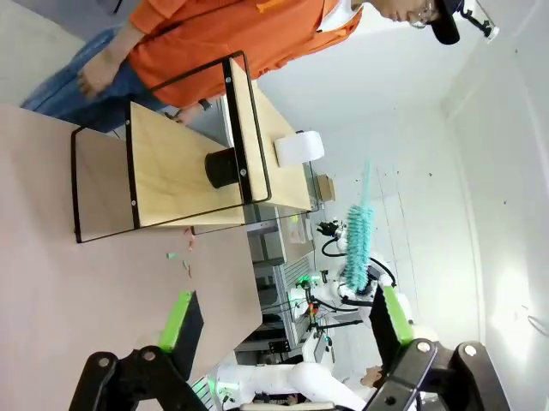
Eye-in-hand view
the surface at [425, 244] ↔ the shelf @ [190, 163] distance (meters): 3.4
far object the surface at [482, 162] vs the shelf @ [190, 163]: surface at [482, 162]
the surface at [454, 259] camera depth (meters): 3.3
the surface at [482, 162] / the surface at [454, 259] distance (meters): 1.3
